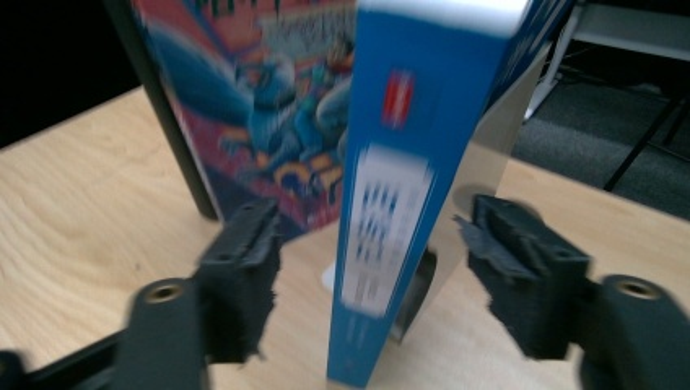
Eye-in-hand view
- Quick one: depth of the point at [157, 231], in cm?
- 34.1 centimetres.
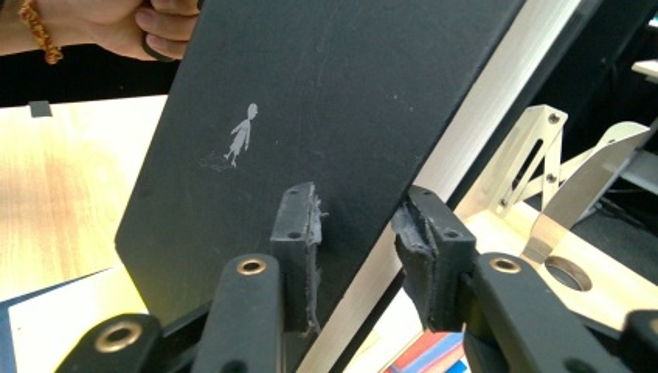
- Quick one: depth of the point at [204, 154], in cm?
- 17.5 centimetres.
